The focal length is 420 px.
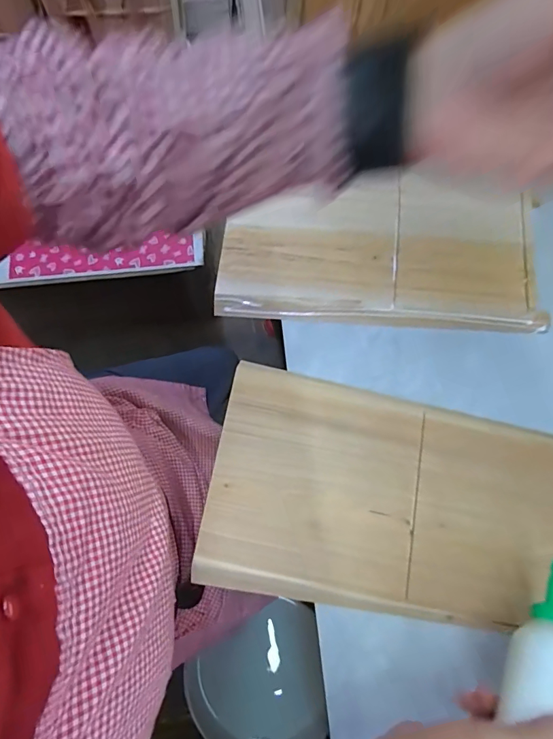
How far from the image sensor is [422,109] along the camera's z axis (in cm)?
25.3

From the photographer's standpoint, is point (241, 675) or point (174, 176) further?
point (241, 675)

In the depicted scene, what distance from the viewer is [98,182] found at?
0.821ft

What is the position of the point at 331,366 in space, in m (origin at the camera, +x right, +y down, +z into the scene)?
(0.061, 0.000, 0.485)

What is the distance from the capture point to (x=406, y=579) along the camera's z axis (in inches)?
14.92

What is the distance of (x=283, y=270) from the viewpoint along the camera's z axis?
1.657ft

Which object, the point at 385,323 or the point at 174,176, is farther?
the point at 385,323

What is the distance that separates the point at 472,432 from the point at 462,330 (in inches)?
4.74

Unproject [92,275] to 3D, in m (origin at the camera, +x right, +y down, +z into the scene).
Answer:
(-0.369, -0.182, 0.839)

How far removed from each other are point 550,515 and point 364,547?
18.4 cm

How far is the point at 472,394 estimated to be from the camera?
476mm

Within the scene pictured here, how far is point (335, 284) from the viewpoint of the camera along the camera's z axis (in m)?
0.506

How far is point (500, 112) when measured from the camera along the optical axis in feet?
0.815

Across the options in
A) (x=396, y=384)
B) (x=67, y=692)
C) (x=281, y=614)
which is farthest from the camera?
(x=281, y=614)

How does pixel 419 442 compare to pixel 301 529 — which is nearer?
pixel 301 529

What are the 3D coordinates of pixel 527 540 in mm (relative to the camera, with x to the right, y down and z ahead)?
(238, 165, 398)

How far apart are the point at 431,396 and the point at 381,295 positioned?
127mm

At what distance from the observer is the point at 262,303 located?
1.619 ft

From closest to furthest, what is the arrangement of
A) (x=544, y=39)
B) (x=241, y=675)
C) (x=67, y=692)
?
1. (x=67, y=692)
2. (x=544, y=39)
3. (x=241, y=675)

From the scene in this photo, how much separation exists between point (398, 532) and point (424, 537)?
0.078ft

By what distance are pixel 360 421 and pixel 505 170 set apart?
24.2cm

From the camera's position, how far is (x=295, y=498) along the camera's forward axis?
39.8 centimetres

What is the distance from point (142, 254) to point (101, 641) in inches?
30.84
